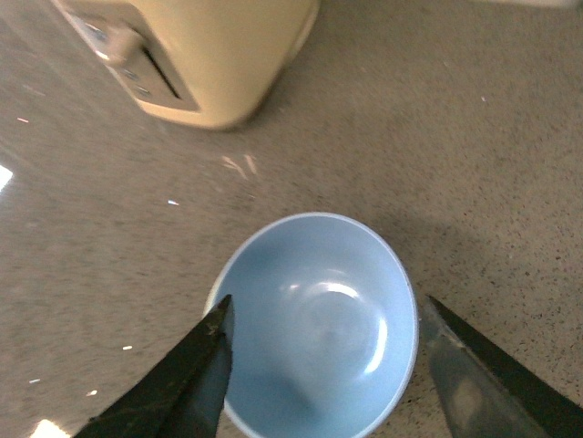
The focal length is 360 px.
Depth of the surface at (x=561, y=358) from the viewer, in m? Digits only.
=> 0.232
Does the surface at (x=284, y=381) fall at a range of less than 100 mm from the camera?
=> no
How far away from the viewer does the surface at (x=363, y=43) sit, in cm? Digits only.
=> 38.2
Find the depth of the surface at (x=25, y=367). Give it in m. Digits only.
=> 0.311
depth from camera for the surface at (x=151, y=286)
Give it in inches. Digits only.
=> 12.4
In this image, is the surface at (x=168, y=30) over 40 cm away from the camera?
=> no
